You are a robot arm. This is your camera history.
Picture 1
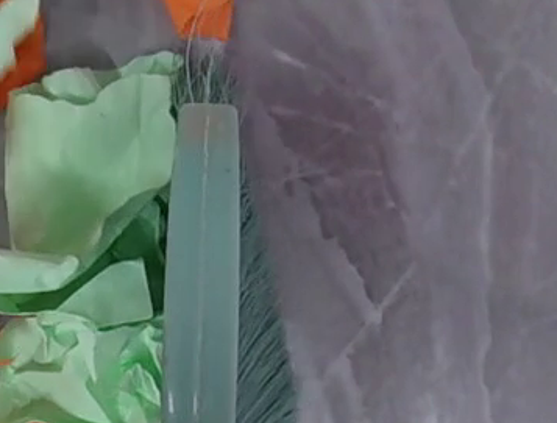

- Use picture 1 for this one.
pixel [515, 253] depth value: 9.6 inches
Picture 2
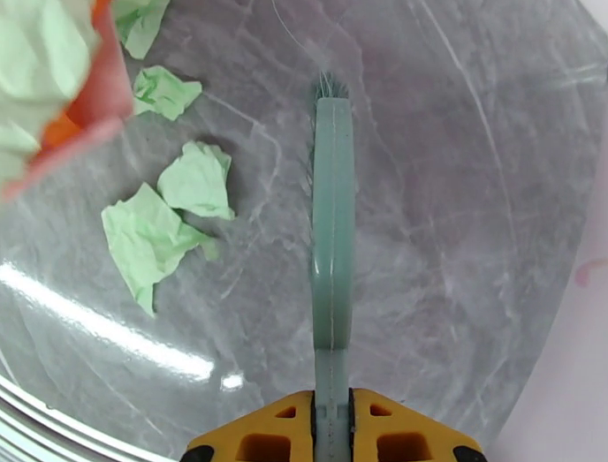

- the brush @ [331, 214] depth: 3.1 inches
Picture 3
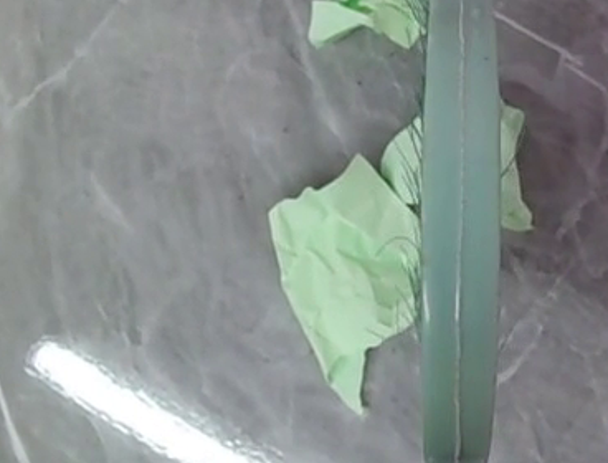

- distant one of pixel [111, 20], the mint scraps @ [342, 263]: pixel [111, 20]
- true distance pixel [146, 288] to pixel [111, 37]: 4.3 inches
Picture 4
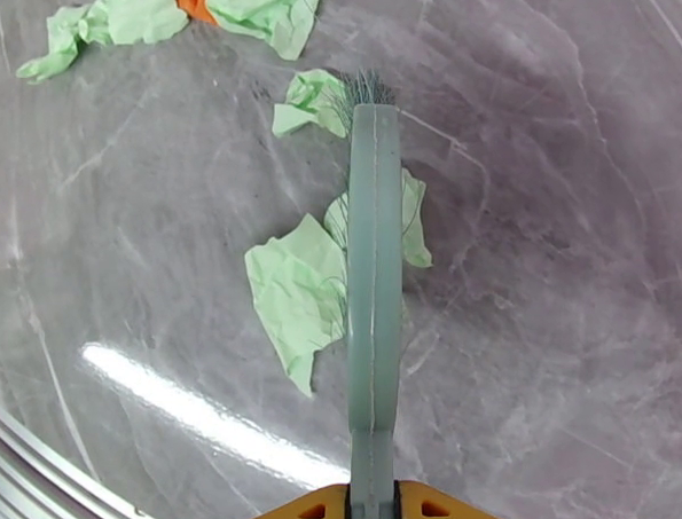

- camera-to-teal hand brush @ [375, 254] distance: 3.2 inches
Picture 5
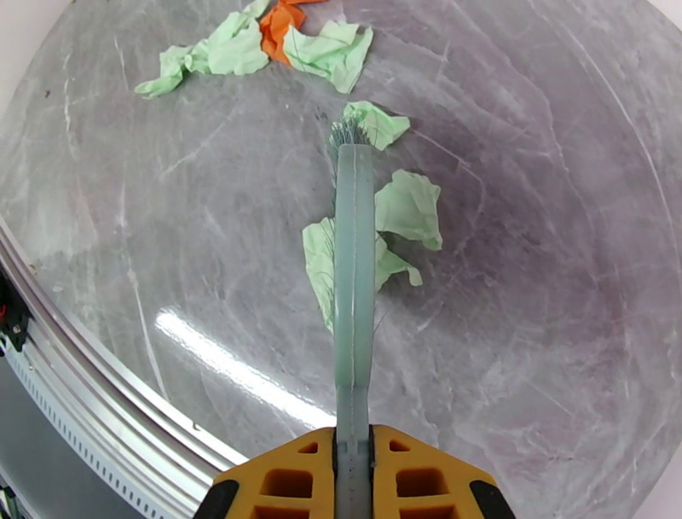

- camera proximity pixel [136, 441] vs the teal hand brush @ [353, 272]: the teal hand brush @ [353, 272]
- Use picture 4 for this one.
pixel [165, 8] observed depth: 10.5 inches
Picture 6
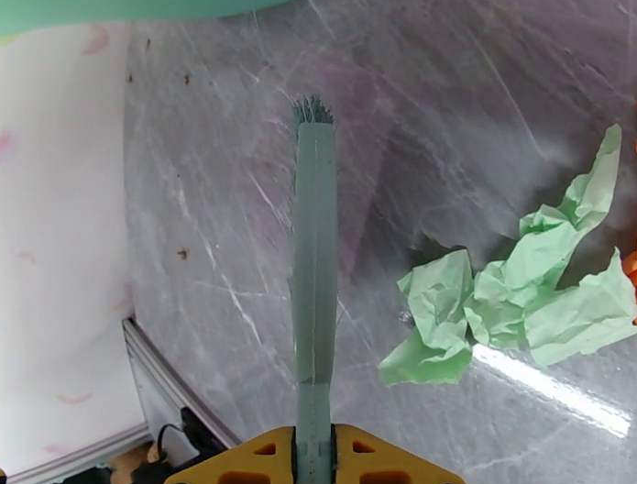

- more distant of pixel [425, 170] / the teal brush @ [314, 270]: pixel [425, 170]
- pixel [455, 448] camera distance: 7.7 inches
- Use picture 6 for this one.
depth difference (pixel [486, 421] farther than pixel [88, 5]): 1.8 inches
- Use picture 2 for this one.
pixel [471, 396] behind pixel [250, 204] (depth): 2.7 inches
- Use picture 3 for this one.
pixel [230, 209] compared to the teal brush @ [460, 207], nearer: the teal brush @ [460, 207]
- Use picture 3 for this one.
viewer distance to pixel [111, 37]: 11.6 inches
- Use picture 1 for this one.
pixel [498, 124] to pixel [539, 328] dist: 3.6 inches
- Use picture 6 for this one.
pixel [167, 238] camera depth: 15.2 inches
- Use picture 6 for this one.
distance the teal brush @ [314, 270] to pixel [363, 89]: 5.5 inches
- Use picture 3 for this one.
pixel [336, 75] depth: 10.6 inches
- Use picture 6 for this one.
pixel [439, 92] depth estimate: 6.4 inches
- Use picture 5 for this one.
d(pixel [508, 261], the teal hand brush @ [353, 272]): 8.0 inches
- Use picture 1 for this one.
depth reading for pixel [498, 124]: 9.0 inches
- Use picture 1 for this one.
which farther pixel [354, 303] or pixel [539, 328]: pixel [539, 328]
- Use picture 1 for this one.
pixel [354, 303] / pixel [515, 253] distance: 3.0 inches
